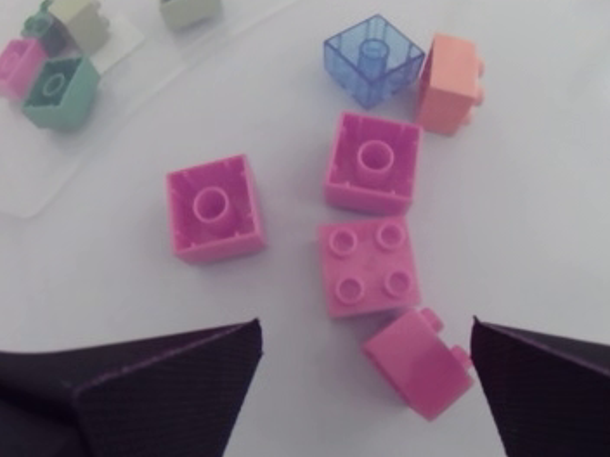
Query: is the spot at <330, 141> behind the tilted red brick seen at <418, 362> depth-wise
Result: yep
